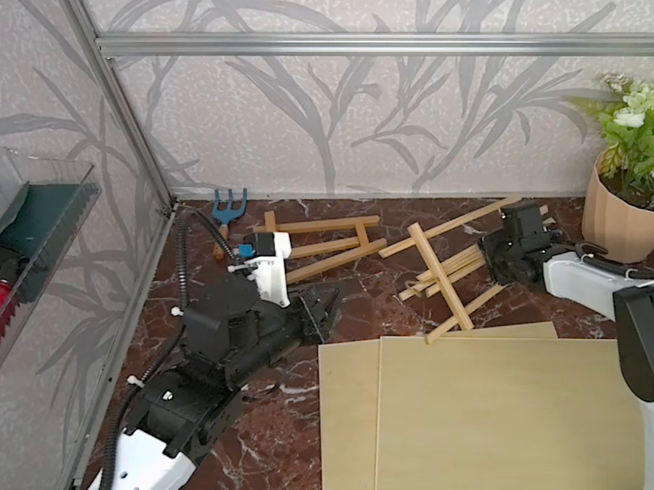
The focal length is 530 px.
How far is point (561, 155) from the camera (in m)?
1.20
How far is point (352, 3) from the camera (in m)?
0.93
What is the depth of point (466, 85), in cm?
105.2
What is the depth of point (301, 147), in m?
1.16
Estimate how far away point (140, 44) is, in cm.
94.9
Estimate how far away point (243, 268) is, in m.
0.60
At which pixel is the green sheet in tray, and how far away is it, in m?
(36, 221), 0.780 m
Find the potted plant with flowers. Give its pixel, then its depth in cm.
(642, 185), 105.4 cm
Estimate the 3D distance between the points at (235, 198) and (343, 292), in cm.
64.9
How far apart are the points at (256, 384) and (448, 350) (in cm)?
35.4
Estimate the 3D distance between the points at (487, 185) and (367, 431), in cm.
65.2
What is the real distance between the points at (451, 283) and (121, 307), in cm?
68.2
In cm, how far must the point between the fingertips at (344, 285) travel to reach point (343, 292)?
1.6
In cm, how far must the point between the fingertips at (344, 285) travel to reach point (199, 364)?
22.4
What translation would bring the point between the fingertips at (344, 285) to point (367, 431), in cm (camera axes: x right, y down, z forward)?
2.2, 25.7, 17.6
